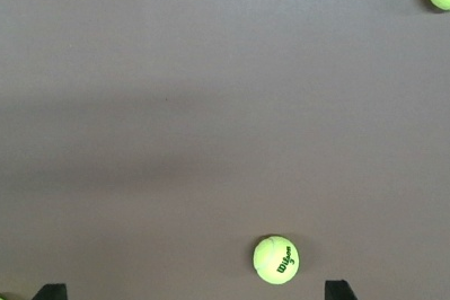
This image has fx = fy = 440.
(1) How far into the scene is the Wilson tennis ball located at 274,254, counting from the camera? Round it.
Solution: 64cm
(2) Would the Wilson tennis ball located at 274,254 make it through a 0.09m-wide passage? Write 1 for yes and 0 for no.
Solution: 1
